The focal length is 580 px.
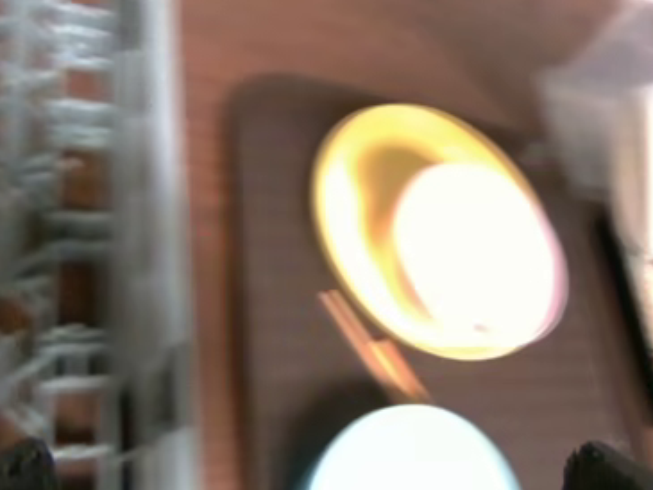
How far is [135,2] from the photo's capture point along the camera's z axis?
28.3 centimetres

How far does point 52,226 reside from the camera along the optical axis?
278 millimetres

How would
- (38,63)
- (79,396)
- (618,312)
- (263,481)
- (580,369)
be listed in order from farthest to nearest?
(618,312) > (580,369) > (38,63) > (263,481) > (79,396)

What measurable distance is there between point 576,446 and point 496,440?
0.233 feet

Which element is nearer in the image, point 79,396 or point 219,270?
point 79,396

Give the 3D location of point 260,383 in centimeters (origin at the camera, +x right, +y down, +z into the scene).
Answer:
(-3.6, 7.4, 30.7)

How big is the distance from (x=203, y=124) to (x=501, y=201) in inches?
7.88

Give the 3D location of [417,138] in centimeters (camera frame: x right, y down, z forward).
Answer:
(6.5, -7.6, 42.5)

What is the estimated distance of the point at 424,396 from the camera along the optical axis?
0.353m

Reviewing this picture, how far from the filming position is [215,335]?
1.008 feet

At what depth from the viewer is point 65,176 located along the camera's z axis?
298mm

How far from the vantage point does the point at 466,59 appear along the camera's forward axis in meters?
0.524

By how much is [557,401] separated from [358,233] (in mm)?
184

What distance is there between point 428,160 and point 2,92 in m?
0.276

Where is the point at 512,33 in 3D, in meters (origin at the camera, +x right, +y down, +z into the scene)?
(0.180, -0.206, 0.579)

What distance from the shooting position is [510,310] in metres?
0.367

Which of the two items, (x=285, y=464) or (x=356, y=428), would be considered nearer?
(x=356, y=428)

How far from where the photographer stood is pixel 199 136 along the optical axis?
14.01 inches

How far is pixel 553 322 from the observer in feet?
1.424

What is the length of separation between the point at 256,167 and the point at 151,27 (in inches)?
5.06

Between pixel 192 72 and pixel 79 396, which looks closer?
pixel 79 396

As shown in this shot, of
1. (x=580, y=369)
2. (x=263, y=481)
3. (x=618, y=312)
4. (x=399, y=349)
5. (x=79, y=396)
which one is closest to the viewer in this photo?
(x=79, y=396)

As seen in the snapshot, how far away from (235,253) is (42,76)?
0.461 feet
